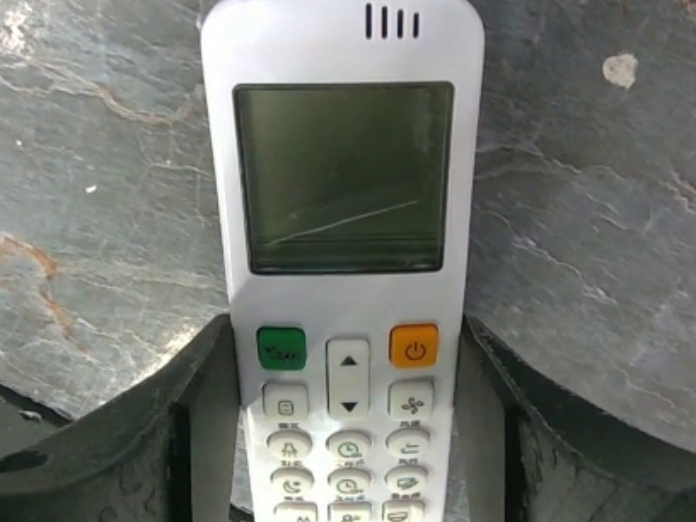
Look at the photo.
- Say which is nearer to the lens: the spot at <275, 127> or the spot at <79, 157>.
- The spot at <275, 127>.
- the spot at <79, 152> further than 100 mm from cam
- Yep.
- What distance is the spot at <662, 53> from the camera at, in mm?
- Roughly 124 mm.
